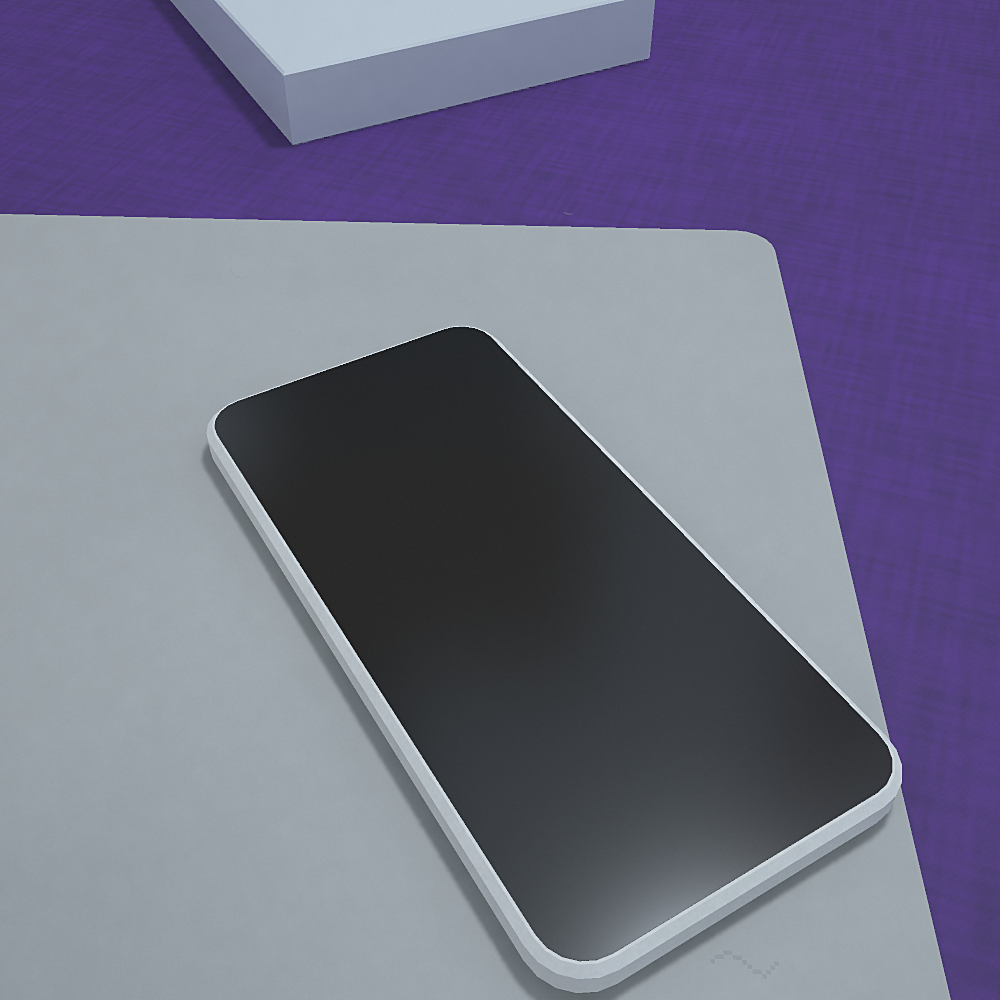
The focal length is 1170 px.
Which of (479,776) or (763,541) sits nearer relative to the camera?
(479,776)

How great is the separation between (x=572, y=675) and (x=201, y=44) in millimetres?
311

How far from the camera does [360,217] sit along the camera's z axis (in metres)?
0.336

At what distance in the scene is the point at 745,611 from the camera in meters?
0.221

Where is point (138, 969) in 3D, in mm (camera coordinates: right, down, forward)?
(-56, 72, 180)

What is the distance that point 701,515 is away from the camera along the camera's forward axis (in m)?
0.250

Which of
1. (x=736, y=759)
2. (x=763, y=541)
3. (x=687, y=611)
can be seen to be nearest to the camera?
(x=736, y=759)

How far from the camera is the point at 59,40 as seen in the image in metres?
0.422

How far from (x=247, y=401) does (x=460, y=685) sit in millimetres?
93

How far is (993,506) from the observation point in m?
0.253

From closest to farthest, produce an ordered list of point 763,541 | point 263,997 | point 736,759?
point 263,997, point 736,759, point 763,541

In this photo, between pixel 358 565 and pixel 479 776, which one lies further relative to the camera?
pixel 358 565

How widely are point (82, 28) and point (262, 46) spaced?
0.359ft

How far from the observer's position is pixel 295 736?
0.210 meters

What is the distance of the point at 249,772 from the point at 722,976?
3.39 inches

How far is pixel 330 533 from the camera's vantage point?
0.235 meters

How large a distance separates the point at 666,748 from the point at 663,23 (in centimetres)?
32.3

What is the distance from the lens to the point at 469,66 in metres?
0.378

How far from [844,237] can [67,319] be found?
212mm

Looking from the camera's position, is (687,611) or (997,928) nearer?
(997,928)

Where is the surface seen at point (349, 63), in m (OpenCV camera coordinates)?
(-0.046, -0.134, 0.357)

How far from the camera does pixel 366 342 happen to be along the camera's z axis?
11.56 inches

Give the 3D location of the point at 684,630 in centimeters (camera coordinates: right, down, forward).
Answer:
(3.4, 2.4, 21.7)
